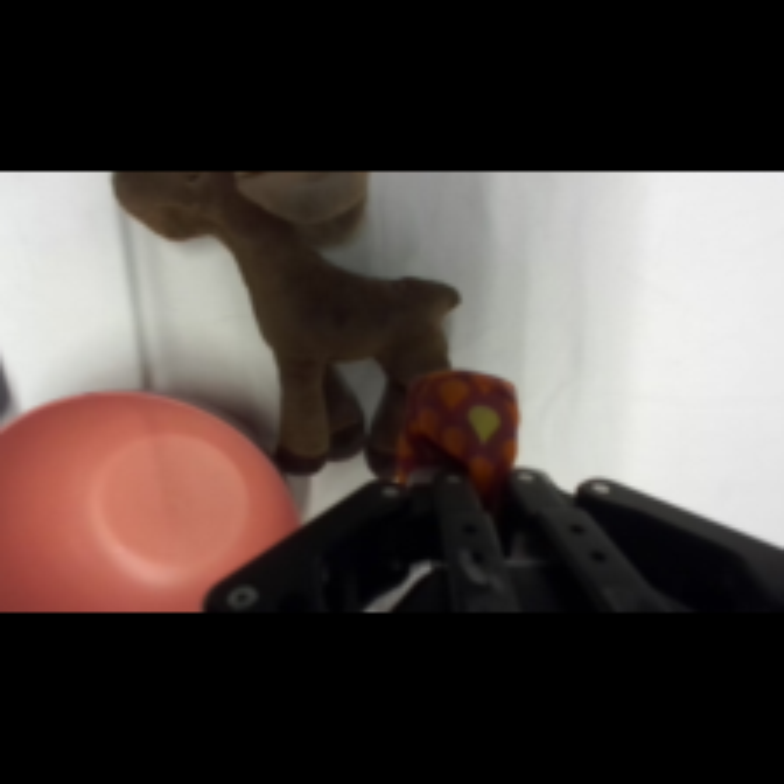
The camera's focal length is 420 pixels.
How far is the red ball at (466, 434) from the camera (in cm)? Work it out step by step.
Actual size ≈ 3.8 cm
Edges: (404, 415), (514, 449)
Size in pixels = √((514 − 404)² + (449 − 415)²) = 115 px
Depth = focal length × actual size ÷ size in pixels = 420 × 3.8 ÷ 115 = 13.9 cm
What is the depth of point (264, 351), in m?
0.264
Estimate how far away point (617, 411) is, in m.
0.299
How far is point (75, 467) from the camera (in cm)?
25.3
